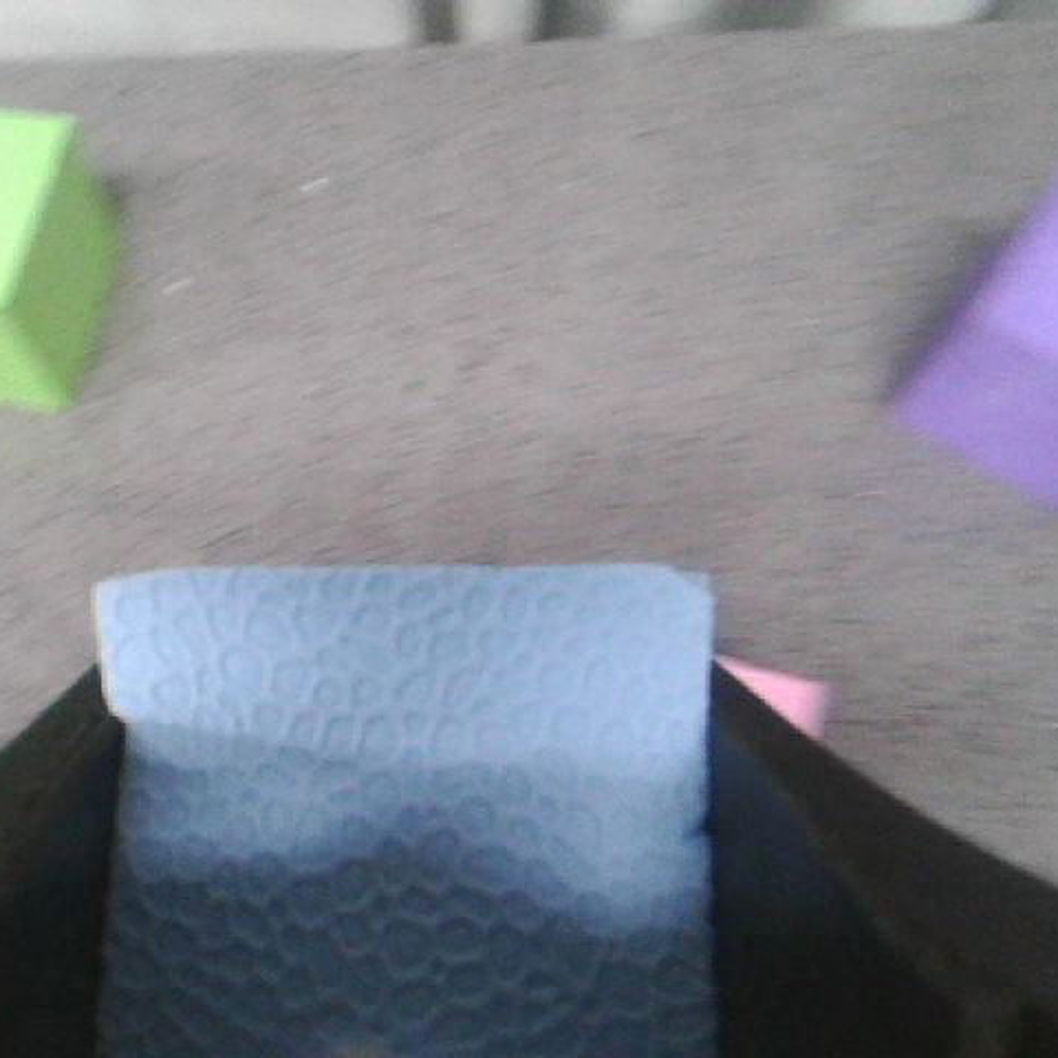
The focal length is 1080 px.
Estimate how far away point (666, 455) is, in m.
0.329
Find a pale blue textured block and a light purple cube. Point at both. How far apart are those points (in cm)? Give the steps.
Pale blue textured block: at (413, 810), depth ≈ 9.7 cm
Light purple cube: at (1006, 386), depth ≈ 28.9 cm
Offset in the image plane ≈ 16.8 cm
Depth offset = 28.9 − 9.7 = 19.2 cm
Distance = √(offset in the image plane² + depth offset²) = √(16.8² + 19.2²) = 25.5 cm
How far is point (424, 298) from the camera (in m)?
0.352
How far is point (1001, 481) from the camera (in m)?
0.323
